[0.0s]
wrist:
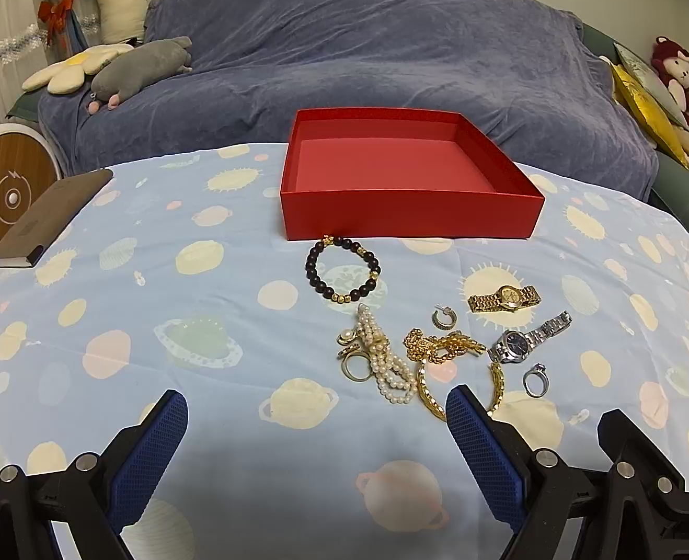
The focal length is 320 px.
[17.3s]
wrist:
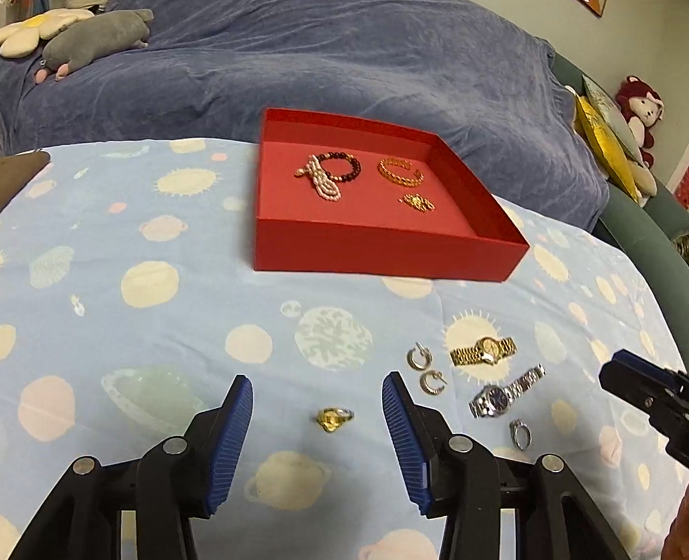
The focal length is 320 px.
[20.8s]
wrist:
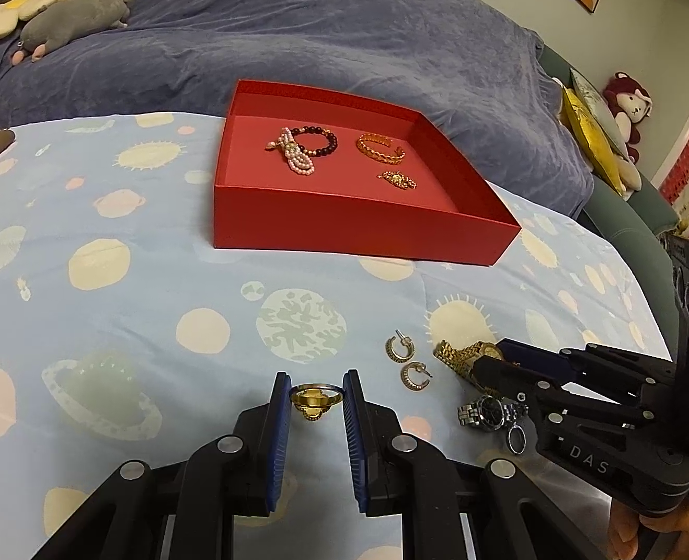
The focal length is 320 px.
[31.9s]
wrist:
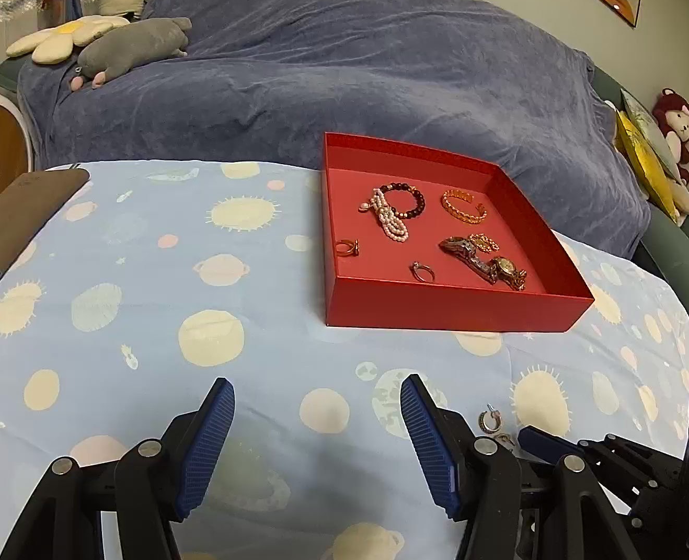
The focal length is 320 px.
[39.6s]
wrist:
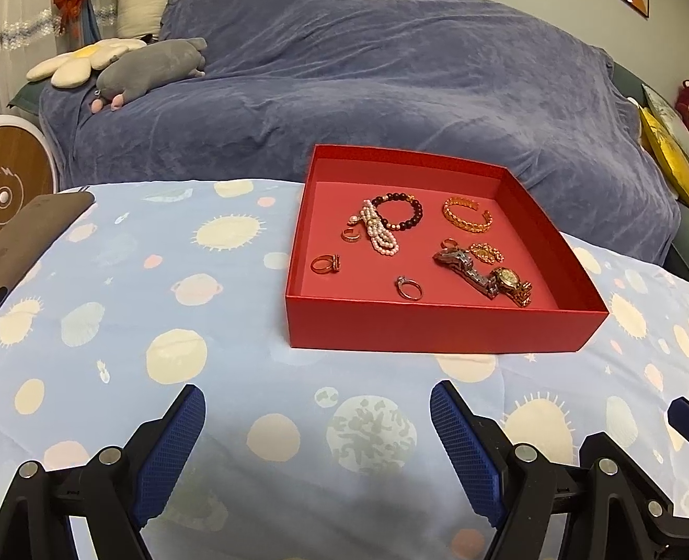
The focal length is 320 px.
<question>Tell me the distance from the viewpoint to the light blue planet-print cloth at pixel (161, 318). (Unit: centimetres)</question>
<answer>approx. 21.3 centimetres</answer>
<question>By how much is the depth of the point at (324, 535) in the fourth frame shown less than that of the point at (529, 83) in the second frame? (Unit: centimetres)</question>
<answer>93.7 centimetres</answer>
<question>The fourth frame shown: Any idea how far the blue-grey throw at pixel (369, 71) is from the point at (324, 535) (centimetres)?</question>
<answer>approx. 108.8 centimetres</answer>
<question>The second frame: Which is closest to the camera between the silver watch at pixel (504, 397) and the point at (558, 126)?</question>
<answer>the silver watch at pixel (504, 397)</answer>
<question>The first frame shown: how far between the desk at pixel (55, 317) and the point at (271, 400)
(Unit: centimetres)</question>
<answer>approx. 22.9 centimetres</answer>
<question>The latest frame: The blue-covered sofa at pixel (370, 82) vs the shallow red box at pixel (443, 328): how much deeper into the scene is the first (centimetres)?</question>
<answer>approx. 65.7 centimetres</answer>
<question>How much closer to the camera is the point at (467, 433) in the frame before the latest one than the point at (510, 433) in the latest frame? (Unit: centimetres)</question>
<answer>8.8 centimetres</answer>
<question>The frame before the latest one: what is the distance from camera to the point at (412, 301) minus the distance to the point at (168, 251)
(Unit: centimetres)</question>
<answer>approx. -3.6 centimetres</answer>
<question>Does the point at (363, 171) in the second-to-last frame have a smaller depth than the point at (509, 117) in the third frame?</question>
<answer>yes</answer>
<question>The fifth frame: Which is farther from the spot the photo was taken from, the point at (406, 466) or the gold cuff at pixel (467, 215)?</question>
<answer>the gold cuff at pixel (467, 215)</answer>
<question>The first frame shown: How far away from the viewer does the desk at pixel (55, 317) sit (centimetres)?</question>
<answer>approx. 21.0 centimetres</answer>
